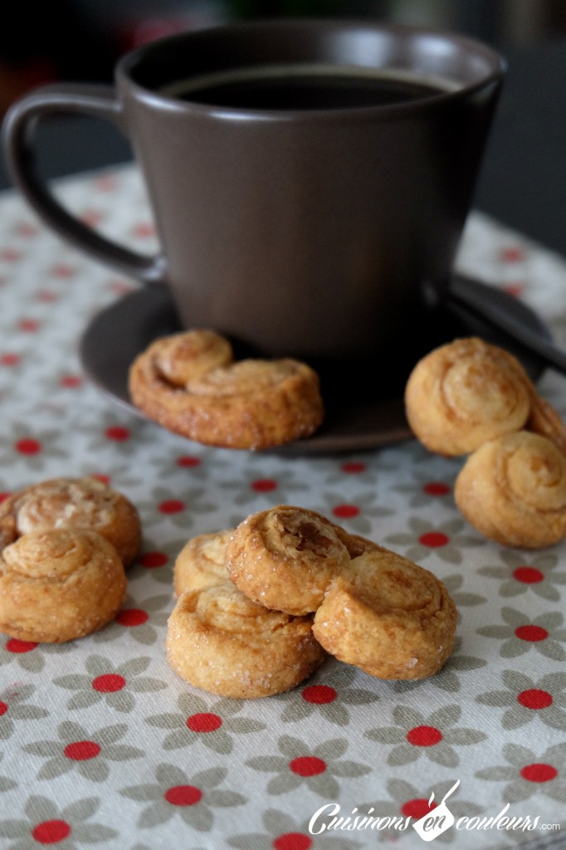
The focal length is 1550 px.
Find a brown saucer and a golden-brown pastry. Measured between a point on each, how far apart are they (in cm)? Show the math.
Brown saucer: pixel (342, 419), depth: about 34.7 cm
Golden-brown pastry: pixel (227, 397), depth: about 33.7 cm
Difference across the image: about 2.6 cm
Depth difference = 34.7 - 33.7 = 1.0 cm
Total distance = sqrt(difference across the image^2 + depth difference^2) = sqrt(2.6^2 + 1.0^2) = 2.8 cm
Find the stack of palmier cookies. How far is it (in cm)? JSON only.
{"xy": [302, 607], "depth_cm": 28.6}
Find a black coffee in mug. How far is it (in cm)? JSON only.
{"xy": [307, 86], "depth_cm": 37.2}
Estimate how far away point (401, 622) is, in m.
0.28
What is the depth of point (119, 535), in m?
0.32
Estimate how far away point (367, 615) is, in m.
0.28
